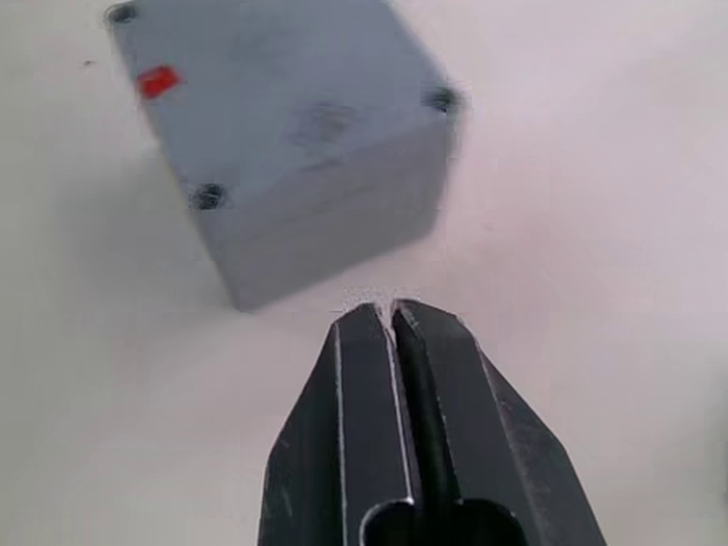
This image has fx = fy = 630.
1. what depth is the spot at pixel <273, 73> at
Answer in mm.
150 mm from the camera.
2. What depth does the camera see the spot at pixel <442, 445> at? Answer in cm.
Depth: 6.4 cm.
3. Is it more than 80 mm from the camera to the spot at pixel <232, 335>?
Yes.
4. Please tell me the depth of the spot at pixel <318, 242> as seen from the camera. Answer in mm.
It's 164 mm away.
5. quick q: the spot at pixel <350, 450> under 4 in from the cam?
Yes.
